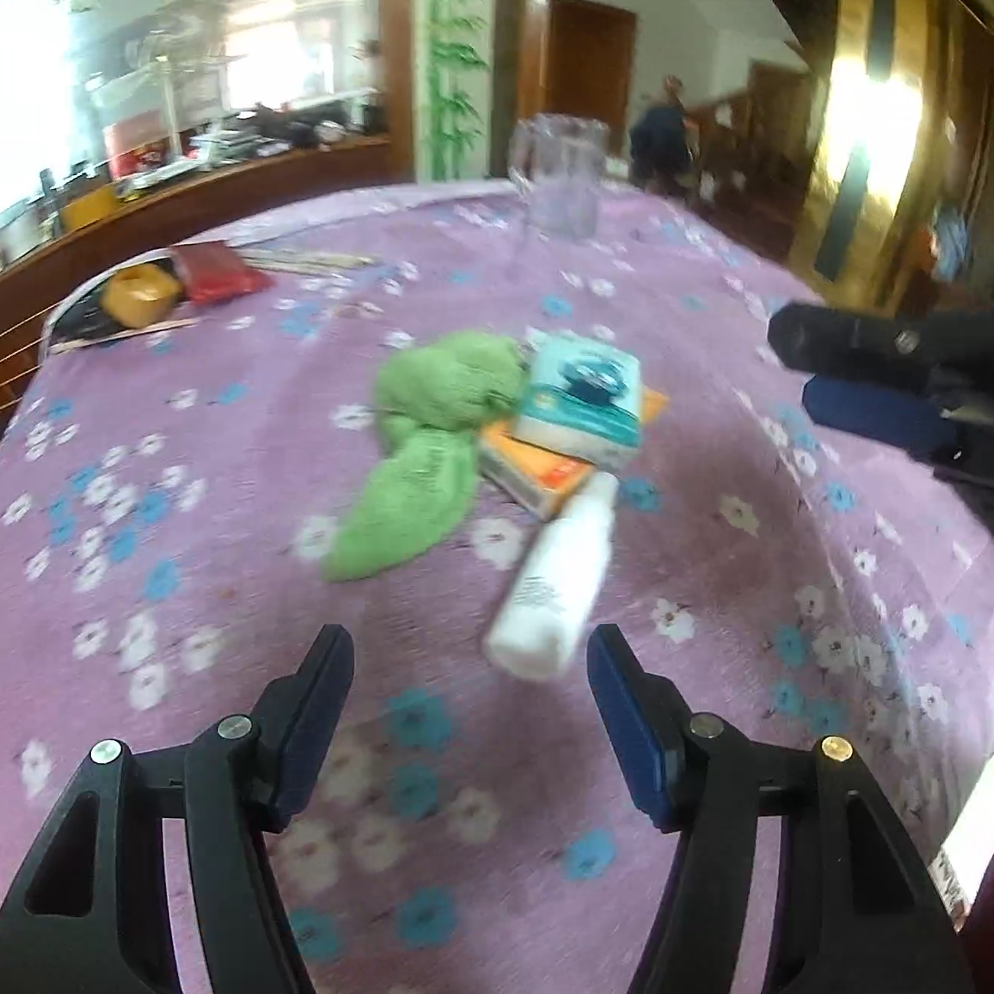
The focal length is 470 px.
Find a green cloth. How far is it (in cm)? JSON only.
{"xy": [434, 394], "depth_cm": 19.4}
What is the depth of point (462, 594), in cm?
19.1
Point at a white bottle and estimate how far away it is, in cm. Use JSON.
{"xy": [536, 629], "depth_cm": 15.4}
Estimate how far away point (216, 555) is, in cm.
19.8
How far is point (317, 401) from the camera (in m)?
0.267
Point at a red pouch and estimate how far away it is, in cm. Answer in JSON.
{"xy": [213, 274], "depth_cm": 36.0}
